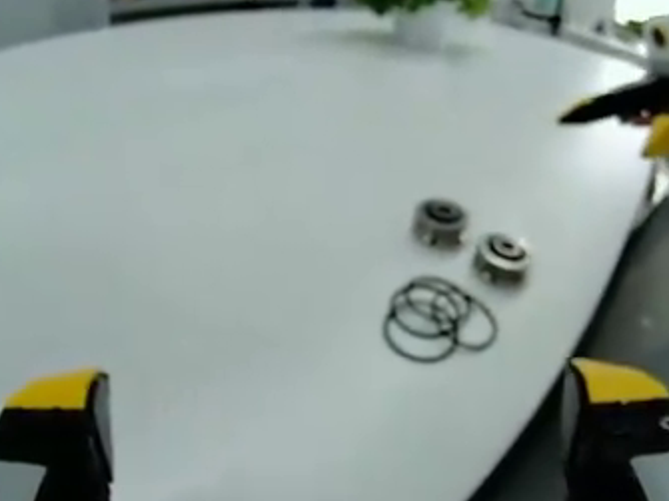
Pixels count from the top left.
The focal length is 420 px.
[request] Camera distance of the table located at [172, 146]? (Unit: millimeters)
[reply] Around 390 millimeters
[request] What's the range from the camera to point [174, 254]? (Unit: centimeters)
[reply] Around 27.0 centimeters
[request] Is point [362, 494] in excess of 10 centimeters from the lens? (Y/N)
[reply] Y
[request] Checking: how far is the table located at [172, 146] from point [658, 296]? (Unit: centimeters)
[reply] Around 46.0 centimeters
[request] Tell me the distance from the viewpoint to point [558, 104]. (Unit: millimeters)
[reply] Around 659 millimeters
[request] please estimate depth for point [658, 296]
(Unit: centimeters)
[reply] Around 26.8 centimeters
